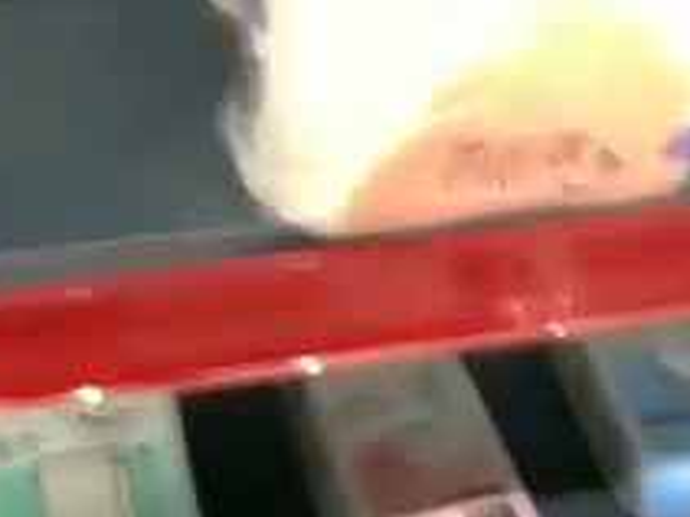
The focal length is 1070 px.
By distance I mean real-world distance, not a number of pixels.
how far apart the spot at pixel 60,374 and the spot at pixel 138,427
11.6 inches.
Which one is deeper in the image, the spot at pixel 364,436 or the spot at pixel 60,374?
The spot at pixel 364,436.
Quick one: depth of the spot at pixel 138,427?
23.4 inches.
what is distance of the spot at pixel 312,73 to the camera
10.8 inches.
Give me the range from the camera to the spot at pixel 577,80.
11.7 inches.
